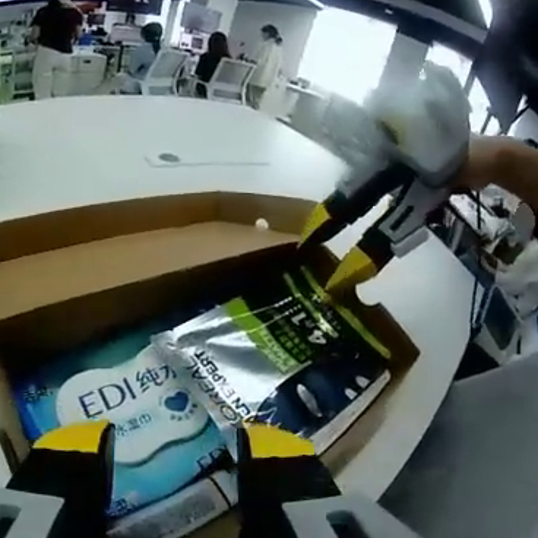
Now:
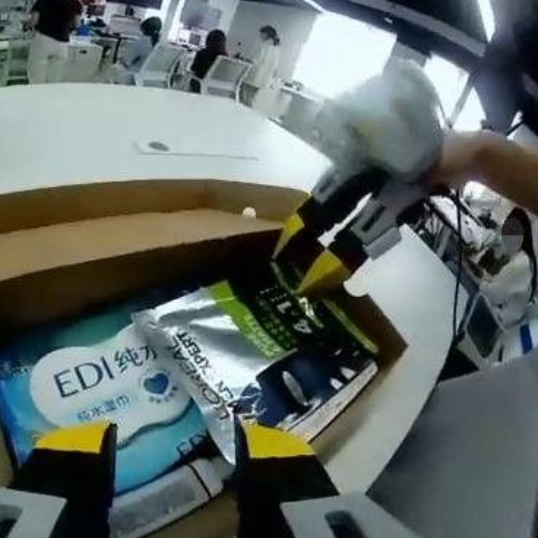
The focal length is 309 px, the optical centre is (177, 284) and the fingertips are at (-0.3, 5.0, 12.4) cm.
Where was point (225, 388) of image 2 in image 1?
[242, 404]
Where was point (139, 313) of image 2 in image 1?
[158, 335]
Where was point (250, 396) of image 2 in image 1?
[266, 411]
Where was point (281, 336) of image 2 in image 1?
[296, 349]
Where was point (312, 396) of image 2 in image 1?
[326, 408]
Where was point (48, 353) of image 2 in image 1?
[73, 376]
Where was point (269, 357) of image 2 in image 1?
[284, 371]
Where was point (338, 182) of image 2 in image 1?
[362, 178]
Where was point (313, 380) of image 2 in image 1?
[327, 392]
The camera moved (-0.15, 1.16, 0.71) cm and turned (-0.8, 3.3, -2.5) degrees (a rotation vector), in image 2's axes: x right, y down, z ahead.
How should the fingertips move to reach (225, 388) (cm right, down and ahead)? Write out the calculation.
In image 1: (242, 404)
Lens distortion: too large to triangulate
Depth ≈ 17.3 cm
Right of the camera ≈ 2.9 cm
Down from the camera ≈ 6.1 cm
Offset = (right, down, depth) − fingertips = (2.9, 6.1, 17.3) − (-0.3, 5.0, 12.4) = (3.2, 1.1, 4.9) cm
Would the fingertips close on that exact spot? no
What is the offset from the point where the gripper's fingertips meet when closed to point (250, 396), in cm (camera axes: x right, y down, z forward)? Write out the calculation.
In image 1: (266, 411)
Lens distortion: too large to triangulate
Depth ≈ 17.0 cm
Right of the camera ≈ 4.3 cm
Down from the camera ≈ 6.6 cm
Offset = (right, down, depth) − fingertips = (4.3, 6.6, 17.0) − (-0.3, 5.0, 12.4) = (4.6, 1.6, 4.6) cm
Would the fingertips close on that exact spot? no
